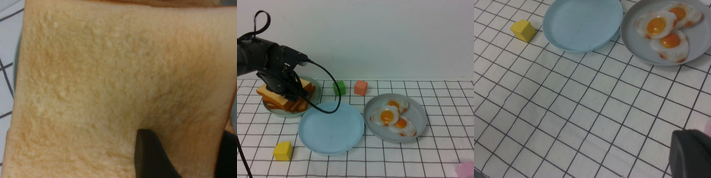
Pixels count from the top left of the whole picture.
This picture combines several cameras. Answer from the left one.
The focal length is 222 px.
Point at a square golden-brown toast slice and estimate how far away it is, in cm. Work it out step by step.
Pixel: (107, 86)
Opposite edges: (15, 88), (236, 88)
Apparent span = 236 − 15 = 221 px
Real span ≈ 10.5 cm
Depth = focal length × real span ÷ apparent span = 222 × 10.5 ÷ 221 = 10.5 cm
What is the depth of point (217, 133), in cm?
10.4
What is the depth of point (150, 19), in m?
0.102
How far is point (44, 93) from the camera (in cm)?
11.2
